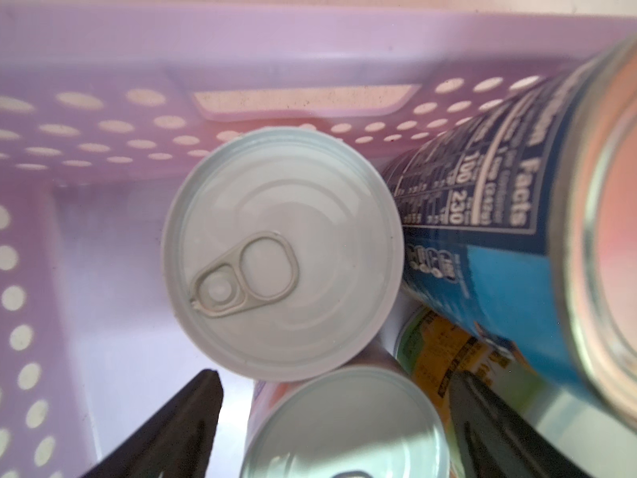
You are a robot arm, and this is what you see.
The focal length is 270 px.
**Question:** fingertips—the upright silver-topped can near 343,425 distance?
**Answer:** Close to 0.5 inches.

